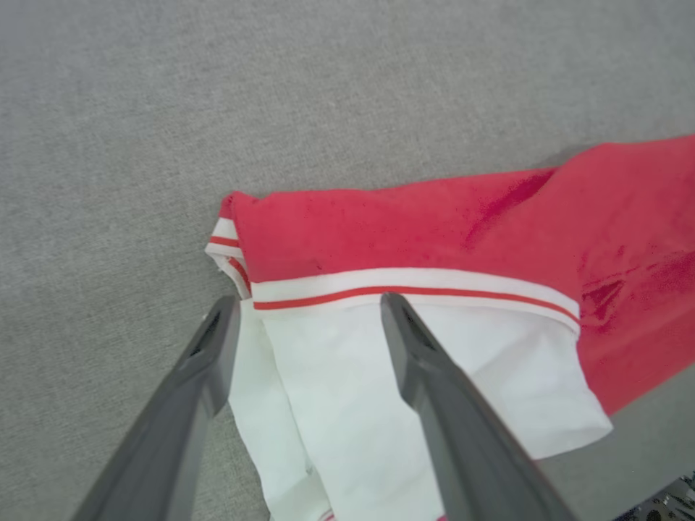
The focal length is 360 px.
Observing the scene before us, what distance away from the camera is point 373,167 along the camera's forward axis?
0.193 meters

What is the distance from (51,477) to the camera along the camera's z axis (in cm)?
14.9

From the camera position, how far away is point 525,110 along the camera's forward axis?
8.55 inches

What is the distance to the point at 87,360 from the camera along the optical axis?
157mm

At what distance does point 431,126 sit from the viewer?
0.203 metres

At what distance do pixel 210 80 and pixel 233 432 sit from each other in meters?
0.185

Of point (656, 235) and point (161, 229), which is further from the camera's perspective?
point (656, 235)

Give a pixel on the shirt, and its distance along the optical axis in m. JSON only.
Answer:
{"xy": [431, 231], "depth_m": 0.191}

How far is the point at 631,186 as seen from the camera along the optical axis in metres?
0.222

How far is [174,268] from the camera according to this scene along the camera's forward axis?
0.170 meters

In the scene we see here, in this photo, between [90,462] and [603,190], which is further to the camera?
[603,190]

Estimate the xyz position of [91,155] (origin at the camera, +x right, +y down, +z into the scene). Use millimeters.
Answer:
(-132, -54, 168)

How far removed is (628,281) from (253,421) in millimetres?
223

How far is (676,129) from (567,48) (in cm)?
9.2

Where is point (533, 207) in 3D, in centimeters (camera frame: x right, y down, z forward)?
(10.1, -2.9, 19.9)

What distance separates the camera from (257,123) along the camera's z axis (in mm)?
185

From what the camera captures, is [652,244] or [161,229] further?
[652,244]

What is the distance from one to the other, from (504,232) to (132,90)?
0.700 feet
